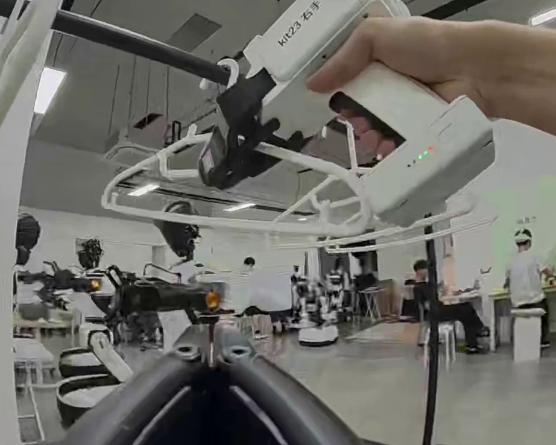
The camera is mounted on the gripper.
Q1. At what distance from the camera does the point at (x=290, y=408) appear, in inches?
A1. 2.8 inches.

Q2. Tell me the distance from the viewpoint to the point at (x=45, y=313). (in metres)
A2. 3.026 metres.

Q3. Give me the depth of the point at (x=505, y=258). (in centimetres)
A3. 422.6 centimetres.

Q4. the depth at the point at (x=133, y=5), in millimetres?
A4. 3390 millimetres.

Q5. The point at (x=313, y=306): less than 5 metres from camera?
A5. No.

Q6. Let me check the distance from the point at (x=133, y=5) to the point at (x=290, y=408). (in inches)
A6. 181.7 inches.

